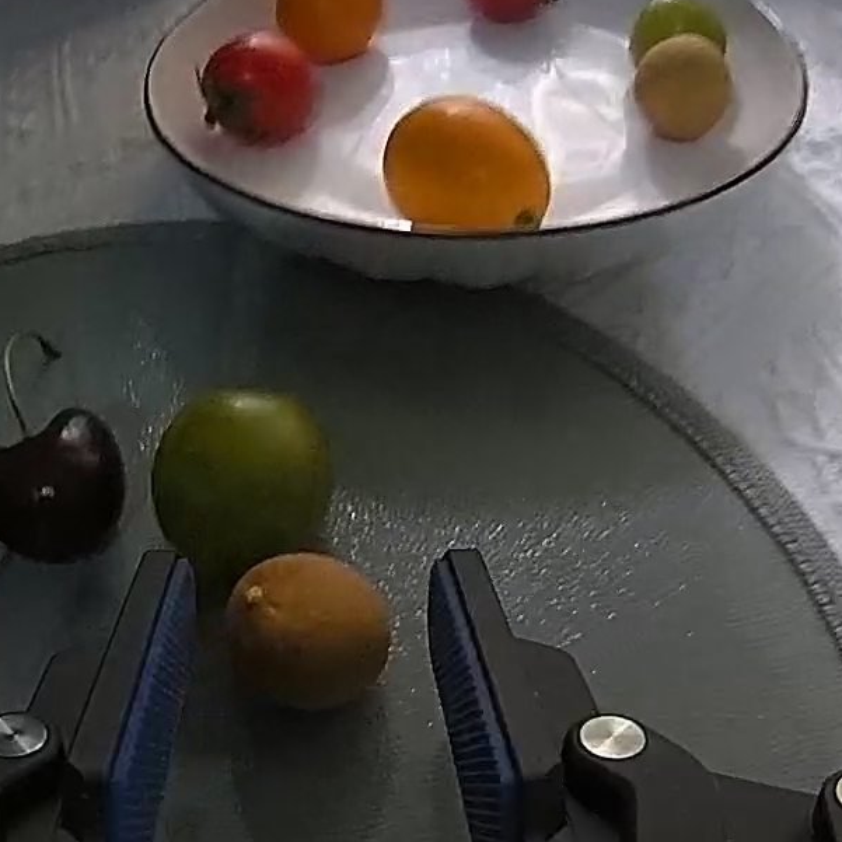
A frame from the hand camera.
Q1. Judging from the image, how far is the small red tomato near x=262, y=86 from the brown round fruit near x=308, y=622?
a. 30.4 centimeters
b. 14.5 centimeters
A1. b

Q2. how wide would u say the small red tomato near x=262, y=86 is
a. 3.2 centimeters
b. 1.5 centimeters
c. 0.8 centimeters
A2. a

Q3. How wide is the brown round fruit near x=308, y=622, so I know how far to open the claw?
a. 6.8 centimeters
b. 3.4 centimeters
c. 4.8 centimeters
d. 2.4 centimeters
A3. d

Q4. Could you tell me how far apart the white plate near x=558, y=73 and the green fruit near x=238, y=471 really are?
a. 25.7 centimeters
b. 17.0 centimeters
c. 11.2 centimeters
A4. b

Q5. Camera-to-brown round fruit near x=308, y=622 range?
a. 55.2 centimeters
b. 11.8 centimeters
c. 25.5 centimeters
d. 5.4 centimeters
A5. b

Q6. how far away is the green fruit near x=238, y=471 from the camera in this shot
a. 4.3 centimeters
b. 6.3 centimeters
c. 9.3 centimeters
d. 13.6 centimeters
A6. d

